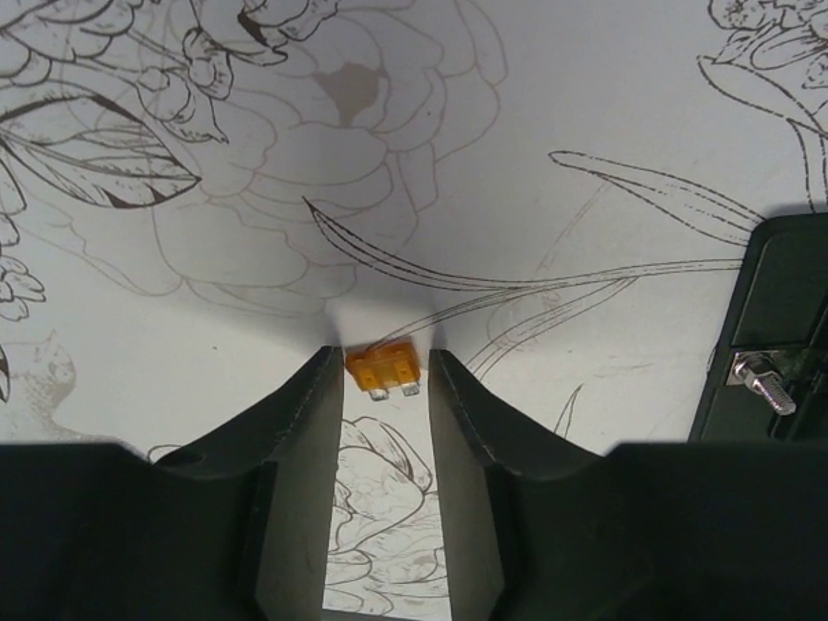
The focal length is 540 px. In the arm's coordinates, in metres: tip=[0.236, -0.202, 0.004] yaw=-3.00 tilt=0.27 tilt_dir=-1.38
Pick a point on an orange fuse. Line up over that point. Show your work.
Orange fuse: at (391, 366)
Going straight down, the gripper lands at: (367, 358)
Offset right in the image ≈ 0.006 m
Offset up in the image ≈ -0.002 m
Image right, in the arm's axes = (cos(yaw), sin(yaw)) = (cos(-3.00), sin(-3.00)) = (-0.990, -0.141)
Image up, in the arm's axes = (-sin(yaw), cos(yaw)) = (0.141, -0.990)
Move = offset right * image right + offset up * image up = 0.006 * (-0.990, -0.141) + (-0.002) * (0.141, -0.990) = (-0.006, 0.001) m
New position = tip + move = (0.236, -0.202) + (-0.006, 0.001) = (0.230, -0.201) m
Distance to move = sqrt((-0.006)^2 + 0.001^2) = 0.006 m
Already lined up (within 0.02 m)? 0.006 < 0.02, so yes
